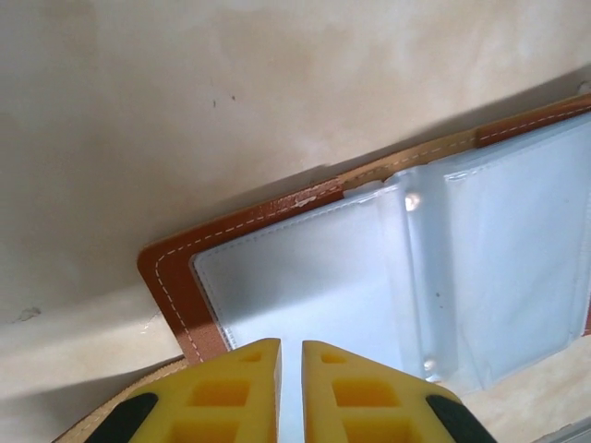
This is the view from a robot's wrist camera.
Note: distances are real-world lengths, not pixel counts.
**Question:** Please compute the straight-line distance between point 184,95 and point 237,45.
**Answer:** about 1.7 cm

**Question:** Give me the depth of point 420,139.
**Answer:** about 10.6 cm

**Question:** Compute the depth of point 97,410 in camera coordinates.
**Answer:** about 11.1 cm

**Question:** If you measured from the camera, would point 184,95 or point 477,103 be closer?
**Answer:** point 184,95

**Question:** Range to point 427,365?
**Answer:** about 13.2 cm

